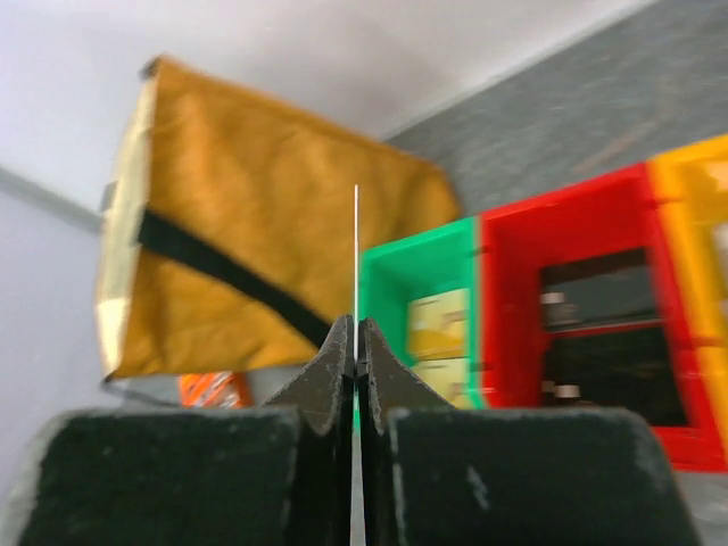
Has the surface at (224,175) got more than 0.6 meters of space between it and the camera?
a. Yes b. No
=> b.
Has the surface at (489,203) got more than 1.1 meters of space between it and the camera?
a. No b. Yes
=> a.
Has the surface at (440,82) got more than 0.3 meters of space between it and the camera?
a. Yes b. No
=> a.
Has the surface at (72,134) got more than 2 meters of space between it and the camera?
a. No b. Yes
=> a.
Has the surface at (651,181) got more than 0.4 meters of space between it and the camera?
a. Yes b. No
=> b.
Has the surface at (668,270) got more than 0.36 meters of space between it and the camera?
a. No b. Yes
=> a.
What's the distance from my viewpoint to the surface at (91,317)?
a. 1.543 meters b. 0.488 meters c. 0.275 meters d. 0.868 meters
=> d.
